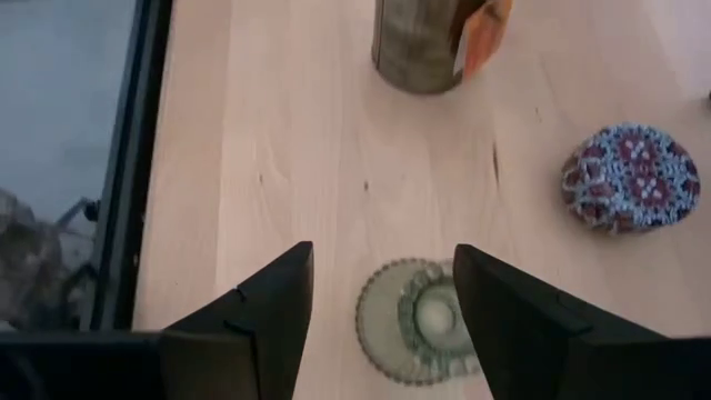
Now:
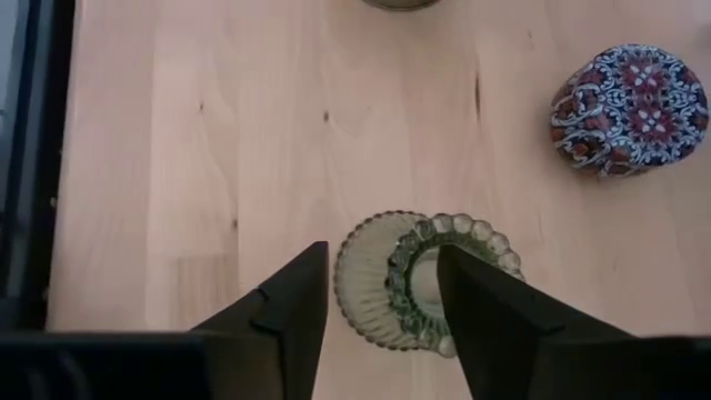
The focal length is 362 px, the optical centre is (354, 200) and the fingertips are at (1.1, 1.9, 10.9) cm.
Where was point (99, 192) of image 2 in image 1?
[175, 252]
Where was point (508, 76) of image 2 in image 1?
[521, 147]
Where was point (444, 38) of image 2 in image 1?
[464, 117]
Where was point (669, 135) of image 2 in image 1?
[666, 200]
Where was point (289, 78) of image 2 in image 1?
[333, 154]
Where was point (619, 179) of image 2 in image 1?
[628, 238]
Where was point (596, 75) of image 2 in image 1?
[596, 149]
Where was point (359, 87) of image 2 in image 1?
[393, 160]
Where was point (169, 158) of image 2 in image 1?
[234, 222]
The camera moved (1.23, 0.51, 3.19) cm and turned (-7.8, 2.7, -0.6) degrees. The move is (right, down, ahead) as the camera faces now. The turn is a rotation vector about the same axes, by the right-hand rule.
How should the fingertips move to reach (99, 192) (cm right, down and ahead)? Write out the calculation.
Same point in image 1: (175, 252)
Lens distortion: small
With the camera's turn undone = (175, 252) rotated by (7.8, -2.7, 0.6) degrees = (155, 201)
Shift in x = 155 - 99 = 56 px
Pixels from centre = 155 - 354 = -199 px
Depth = (focal length * move right - pixels from centre * move ahead) / shift = (362 * 1.23 - (-199) * 3.19) / 56 = (445.26 - (-634.81)) / 56 = 1080.07 / 56 = 19.3 cm
Right of the camera ≈ -13.8 cm
Down from the camera ≈ -0.4 cm
From the fingertips = (right, down, depth) - fingertips = (-13.8, -0.4, 19.3) - (1.1, 1.9, 10.9) = (-14.9, -2.3, 8.4) cm
Would closing now pinch that exact spot? no
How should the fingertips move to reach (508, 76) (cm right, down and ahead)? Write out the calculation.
Same point in image 1: (521, 147)
Lens distortion: small
With the camera's turn undone = (521, 147) rotated by (7.8, -2.7, 0.6) degrees = (506, 99)
Shift in y = 99 - 76 = 23 px
Pixels from centre = 99 - 200 = -101 px
Depth = (focal length * move down - pixels from centre * move ahead) / shift = (362 * 0.51 - (-101) * 3.19) / 23 = (184.62 - (-322.19)) / 23 = 506.81 / 23 = 22.0 cm
Right of the camera ≈ 9.4 cm
Down from the camera ≈ -7.7 cm
From the fingertips = (right, down, depth) - fingertips = (9.4, -7.7, 22.0) - (1.1, 1.9, 10.9) = (8.3, -9.6, 11.1) cm
Would closing now pinch that exact spot? no
